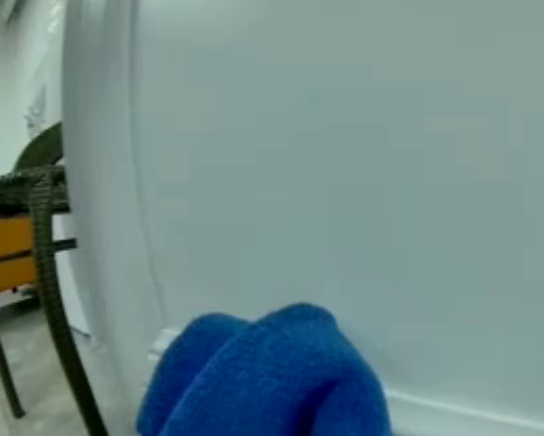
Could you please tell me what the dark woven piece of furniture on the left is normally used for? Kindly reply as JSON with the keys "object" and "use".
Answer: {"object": "chair", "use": "sitting on"}
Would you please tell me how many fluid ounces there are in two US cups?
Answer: There are 16 US fluid ounces in two US cups.
Is pixel (276, 69) farther from the camera than the blue cloth near (294, 428), or is it the other way around?
Answer: pixel (276, 69)
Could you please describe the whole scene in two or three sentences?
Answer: A bunched-up blue cloth is at the bottom of the view, in front of a large, plain, whitish panel. On the left, part of a dark woven chair stands on a pale floor, with something orange behind it.
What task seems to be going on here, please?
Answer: Wiping down a white surface
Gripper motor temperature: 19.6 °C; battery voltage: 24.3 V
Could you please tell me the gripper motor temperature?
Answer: 19.6 °C
